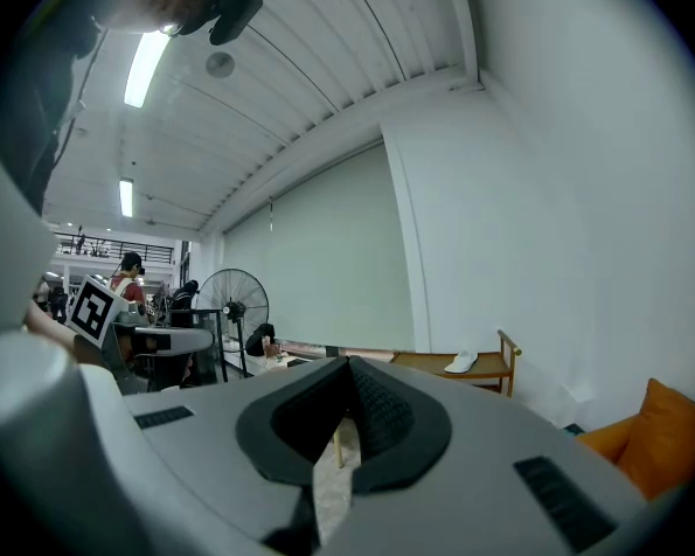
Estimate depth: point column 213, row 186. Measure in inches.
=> 88.0 in or so.
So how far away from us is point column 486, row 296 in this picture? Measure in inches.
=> I'd estimate 35.4 in.
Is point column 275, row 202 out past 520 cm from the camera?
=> no
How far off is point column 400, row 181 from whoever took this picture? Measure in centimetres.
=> Looks like 119.0 cm.
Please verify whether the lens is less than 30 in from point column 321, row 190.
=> no
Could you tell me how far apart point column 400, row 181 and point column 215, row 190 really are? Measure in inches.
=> It comes to 114.2 in.
